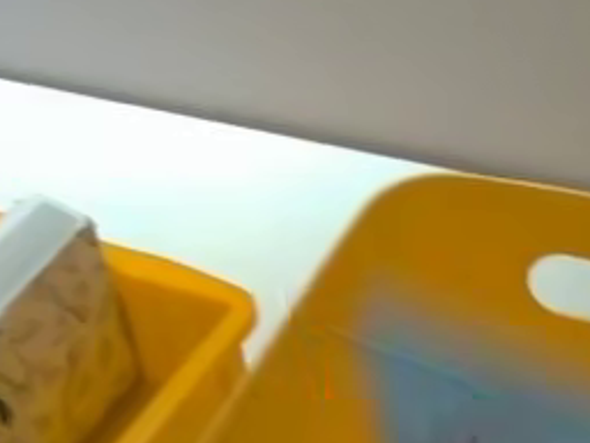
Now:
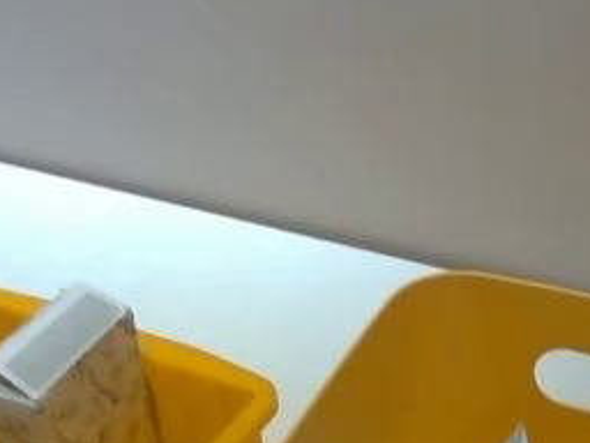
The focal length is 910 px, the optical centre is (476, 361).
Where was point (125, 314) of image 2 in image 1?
[85, 225]
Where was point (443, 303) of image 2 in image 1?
[428, 207]
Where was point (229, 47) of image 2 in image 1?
out of view
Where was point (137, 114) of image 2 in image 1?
[98, 10]
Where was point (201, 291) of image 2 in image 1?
[177, 201]
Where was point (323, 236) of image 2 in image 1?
[305, 138]
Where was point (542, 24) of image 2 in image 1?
out of view
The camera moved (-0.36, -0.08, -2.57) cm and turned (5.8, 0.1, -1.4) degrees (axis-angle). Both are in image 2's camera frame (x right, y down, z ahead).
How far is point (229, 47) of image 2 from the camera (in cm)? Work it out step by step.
In image 1: out of view, so can't triangulate
Depth by eye ≈ 54.7 cm
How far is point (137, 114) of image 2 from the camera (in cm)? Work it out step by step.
In image 1: (98, 10)
Lens distortion: small
Without the rotation = (98, 10) rotated by (-5.8, -0.1, 1.4) degrees = (116, 103)
Shift in x = 116 - 137 = -21 px
Pixels from centre = 116 - 476 = -360 px
Depth = (focal length × move right - pixels from centre × move ahead) / shift = (910 × (-0.36) - (-360) × (-2.57)) / (-21) = (-327.6 - 925.2) / (-21) = -1252.8 / (-21) = 59.7 cm
